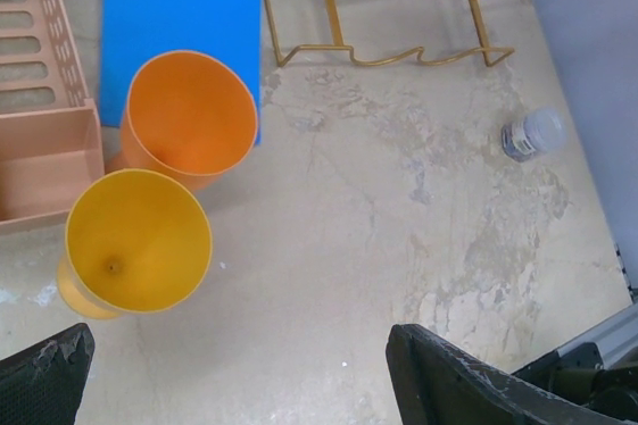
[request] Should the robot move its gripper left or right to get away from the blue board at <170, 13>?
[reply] right
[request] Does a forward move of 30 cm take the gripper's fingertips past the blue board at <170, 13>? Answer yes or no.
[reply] no
